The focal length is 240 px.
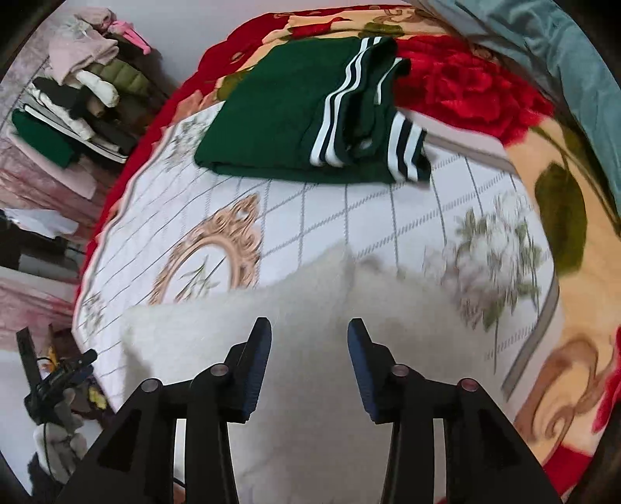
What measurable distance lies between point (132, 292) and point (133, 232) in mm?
124

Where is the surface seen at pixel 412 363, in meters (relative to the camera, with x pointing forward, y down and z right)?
(0.152, 0.076, 0.077)

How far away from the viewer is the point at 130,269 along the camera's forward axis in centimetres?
33.2

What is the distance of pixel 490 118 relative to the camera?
184mm

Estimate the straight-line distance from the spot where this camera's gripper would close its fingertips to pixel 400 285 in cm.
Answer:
8.4

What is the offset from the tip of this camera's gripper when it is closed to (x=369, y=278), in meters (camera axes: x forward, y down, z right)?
(0.055, -0.023, 0.047)

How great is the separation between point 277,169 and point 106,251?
0.462 metres

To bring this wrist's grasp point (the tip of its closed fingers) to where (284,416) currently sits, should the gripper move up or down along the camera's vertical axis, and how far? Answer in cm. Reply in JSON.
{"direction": "down", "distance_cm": 9.9}

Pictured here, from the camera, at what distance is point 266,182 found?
25.4cm

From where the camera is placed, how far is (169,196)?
33.4 cm

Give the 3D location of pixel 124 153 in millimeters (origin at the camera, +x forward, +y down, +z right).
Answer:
(1031, -667, -1146)

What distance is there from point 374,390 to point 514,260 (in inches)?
6.72

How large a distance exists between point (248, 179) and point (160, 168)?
0.875 feet

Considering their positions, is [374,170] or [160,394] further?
[374,170]

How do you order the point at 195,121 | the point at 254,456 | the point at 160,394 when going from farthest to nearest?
the point at 195,121 → the point at 254,456 → the point at 160,394

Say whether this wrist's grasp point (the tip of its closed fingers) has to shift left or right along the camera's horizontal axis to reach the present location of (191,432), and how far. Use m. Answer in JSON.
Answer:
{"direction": "left", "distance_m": 0.033}

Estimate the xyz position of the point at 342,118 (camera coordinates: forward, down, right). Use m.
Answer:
(0.194, -0.135, 0.031)

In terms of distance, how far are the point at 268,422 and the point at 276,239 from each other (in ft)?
0.572

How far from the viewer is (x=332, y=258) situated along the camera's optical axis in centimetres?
20.0

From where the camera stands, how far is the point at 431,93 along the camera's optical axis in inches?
8.66

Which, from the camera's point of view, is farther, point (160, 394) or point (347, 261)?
point (347, 261)

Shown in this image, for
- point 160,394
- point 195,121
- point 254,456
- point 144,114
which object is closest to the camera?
point 160,394

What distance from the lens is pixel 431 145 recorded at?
198 millimetres

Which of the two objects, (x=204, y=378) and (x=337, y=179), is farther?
(x=337, y=179)

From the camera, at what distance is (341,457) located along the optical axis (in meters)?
0.145

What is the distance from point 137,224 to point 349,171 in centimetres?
39.1

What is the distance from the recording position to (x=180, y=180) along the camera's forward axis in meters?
0.334
